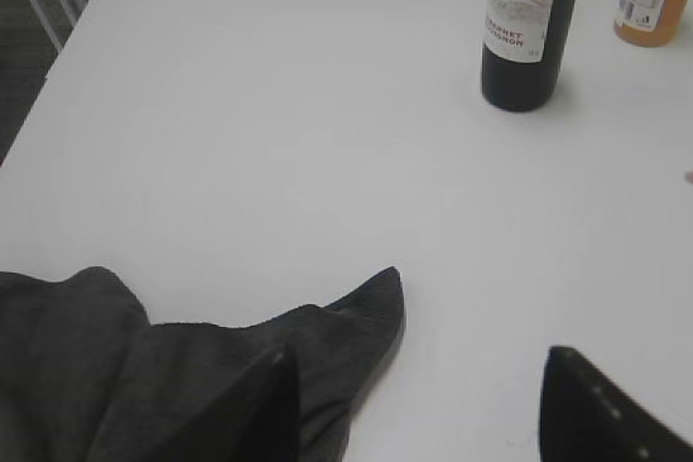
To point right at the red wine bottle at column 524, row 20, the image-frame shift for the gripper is up.
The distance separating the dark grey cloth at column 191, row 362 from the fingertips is 21.3 cm.
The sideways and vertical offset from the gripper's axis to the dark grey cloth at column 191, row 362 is 10.8 cm to the left and 9.3 cm down.
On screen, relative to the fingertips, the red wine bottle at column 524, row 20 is higher.
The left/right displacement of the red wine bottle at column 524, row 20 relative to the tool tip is 6.9 cm to the right.
